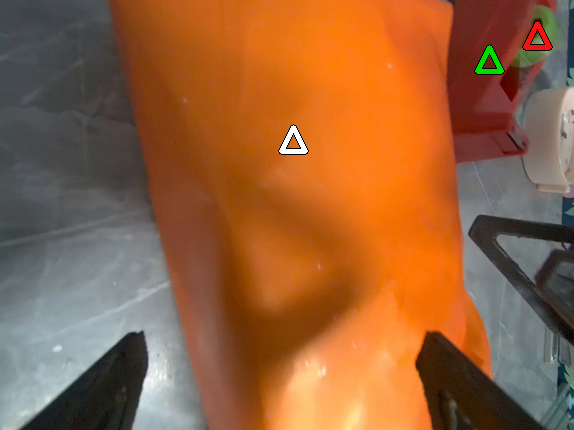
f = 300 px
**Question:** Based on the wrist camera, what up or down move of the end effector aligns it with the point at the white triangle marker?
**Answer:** Up: 0.056m.

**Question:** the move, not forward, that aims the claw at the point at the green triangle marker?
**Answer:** Right: 0.163m and up: 0.060m.

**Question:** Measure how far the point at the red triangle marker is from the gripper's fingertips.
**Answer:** 0.286m.

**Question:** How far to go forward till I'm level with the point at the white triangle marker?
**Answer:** 0.028m.

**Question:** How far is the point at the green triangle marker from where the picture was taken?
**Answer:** 0.239m.

